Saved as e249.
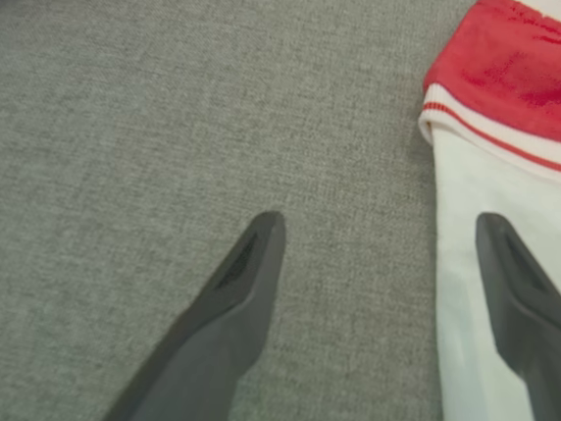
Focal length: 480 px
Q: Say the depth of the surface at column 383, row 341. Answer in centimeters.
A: Depth: 11.1 centimeters.
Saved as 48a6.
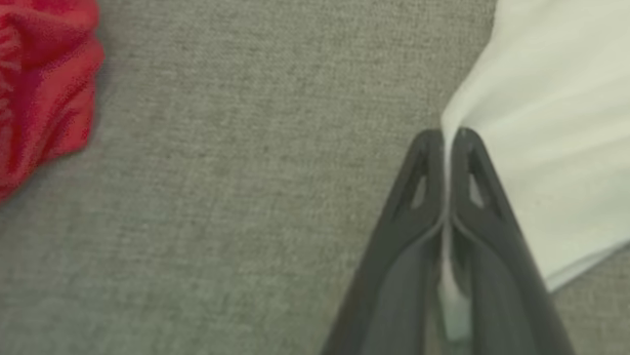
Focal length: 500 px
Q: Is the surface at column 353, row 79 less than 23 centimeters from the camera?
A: Yes
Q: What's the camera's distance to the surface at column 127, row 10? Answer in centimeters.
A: It's about 14.8 centimeters away.
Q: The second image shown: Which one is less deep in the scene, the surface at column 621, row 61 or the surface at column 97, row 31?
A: Looks like the surface at column 621, row 61.
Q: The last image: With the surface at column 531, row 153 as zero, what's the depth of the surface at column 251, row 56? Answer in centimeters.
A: Just about 2.7 centimeters.
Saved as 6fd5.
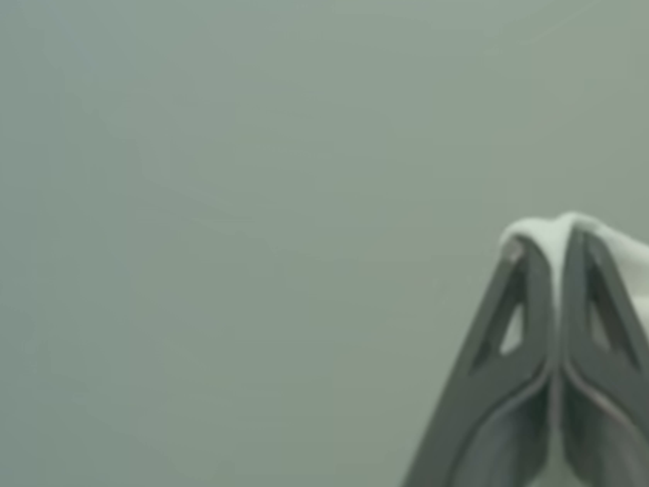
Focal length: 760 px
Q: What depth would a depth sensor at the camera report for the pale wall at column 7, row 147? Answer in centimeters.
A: 60.5 centimeters from the camera.
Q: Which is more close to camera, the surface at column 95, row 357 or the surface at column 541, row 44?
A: The surface at column 541, row 44, I think.
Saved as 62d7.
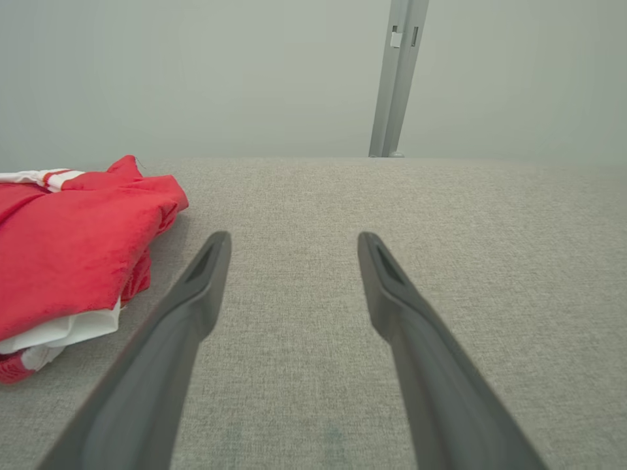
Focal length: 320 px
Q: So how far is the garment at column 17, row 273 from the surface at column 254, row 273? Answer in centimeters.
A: Approximately 14.1 centimeters.
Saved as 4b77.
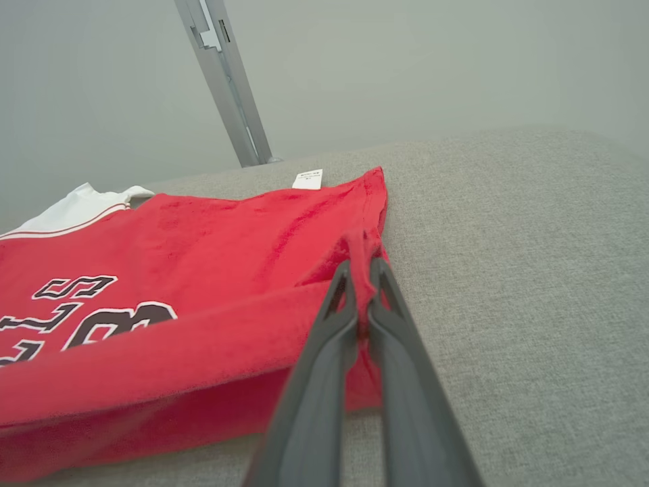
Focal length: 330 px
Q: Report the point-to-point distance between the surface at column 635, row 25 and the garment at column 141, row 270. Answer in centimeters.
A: That's roughly 85.9 centimeters.
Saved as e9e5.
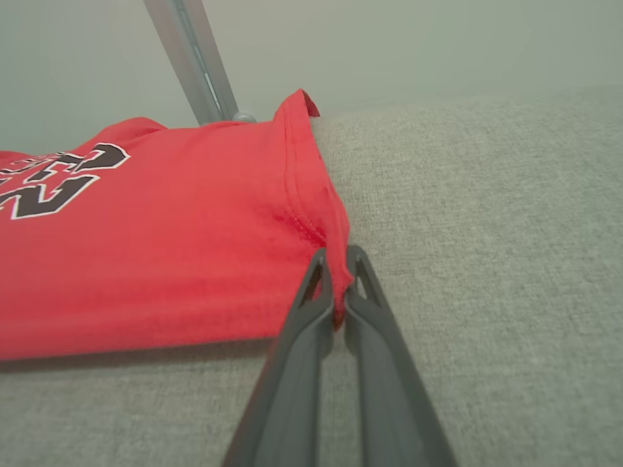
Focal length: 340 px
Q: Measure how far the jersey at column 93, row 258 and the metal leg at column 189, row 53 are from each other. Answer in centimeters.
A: Somewhere around 45.3 centimeters.
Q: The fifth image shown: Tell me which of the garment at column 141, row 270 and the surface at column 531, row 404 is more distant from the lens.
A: Probably the garment at column 141, row 270.
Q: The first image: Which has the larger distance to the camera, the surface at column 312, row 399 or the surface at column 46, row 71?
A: Farther: the surface at column 46, row 71
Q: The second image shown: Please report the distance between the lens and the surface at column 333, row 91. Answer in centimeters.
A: Looks like 12.3 centimeters.
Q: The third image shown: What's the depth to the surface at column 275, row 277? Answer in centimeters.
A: It's roughly 59.5 centimeters from the lens.
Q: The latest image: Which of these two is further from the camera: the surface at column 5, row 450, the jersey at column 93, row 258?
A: the jersey at column 93, row 258
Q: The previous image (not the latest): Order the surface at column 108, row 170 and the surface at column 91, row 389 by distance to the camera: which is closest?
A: The surface at column 91, row 389 is in front.
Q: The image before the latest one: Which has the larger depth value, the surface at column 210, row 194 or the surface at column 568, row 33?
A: The surface at column 568, row 33, I'd say.
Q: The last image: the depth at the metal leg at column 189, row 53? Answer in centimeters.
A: 49.4 centimeters, roughly.
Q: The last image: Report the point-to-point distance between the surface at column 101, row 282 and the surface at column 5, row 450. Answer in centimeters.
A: Roughly 5.9 centimeters.
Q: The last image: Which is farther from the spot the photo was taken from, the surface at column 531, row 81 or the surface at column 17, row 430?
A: Farther: the surface at column 531, row 81
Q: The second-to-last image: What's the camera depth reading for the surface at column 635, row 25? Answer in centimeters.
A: Somewhere near 53.4 centimeters.
